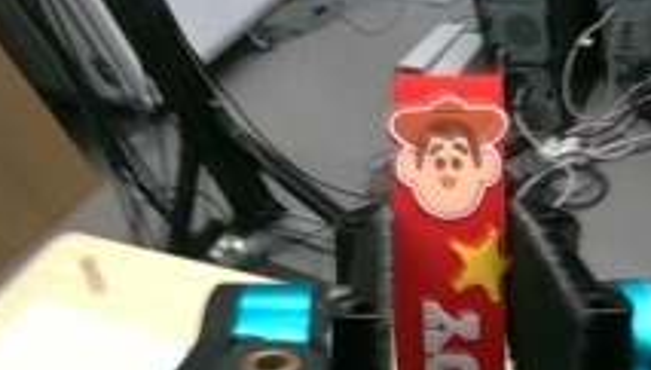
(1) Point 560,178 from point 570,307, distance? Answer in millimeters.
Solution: 1364 mm
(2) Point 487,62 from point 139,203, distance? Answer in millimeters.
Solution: 806 mm
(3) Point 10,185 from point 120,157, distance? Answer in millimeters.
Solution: 749 mm
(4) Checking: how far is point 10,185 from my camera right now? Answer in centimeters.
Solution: 182.1 cm
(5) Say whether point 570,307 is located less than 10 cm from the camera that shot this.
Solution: Yes
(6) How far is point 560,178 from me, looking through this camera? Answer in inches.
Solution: 53.3 in
